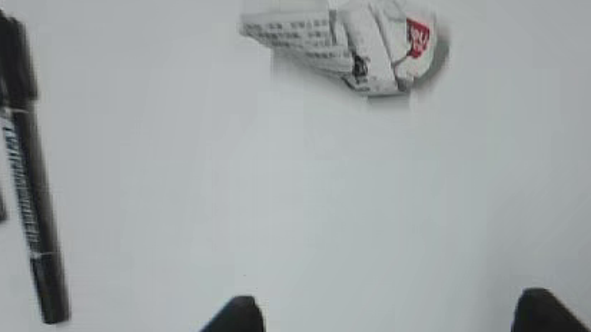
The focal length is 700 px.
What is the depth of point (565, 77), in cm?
28.9
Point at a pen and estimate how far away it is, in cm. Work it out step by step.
Location: (9, 56)
Edges: (1, 10), (58, 322)
Apparent size = √((58 - 1)² + (322 - 10)²) = 317 px
Actual size ≈ 13.4 cm
Depth = focal length × actual size / apparent size = 700 × 13.4 / 317 = 29.6 cm
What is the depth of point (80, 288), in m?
0.284
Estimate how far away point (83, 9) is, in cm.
30.6
